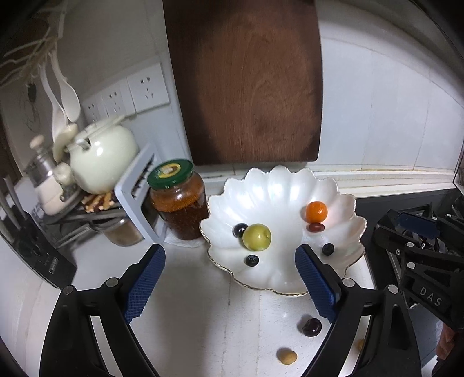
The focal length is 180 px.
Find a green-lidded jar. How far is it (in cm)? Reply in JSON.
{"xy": [177, 200], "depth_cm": 27.9}
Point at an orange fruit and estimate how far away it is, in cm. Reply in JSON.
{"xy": [316, 212], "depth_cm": 30.9}
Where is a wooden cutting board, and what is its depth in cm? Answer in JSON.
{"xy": [246, 81], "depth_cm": 25.8}
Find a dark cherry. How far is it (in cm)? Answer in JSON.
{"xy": [312, 327], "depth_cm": 17.5}
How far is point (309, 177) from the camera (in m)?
0.362
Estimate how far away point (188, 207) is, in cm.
29.0
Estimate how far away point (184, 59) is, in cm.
23.5
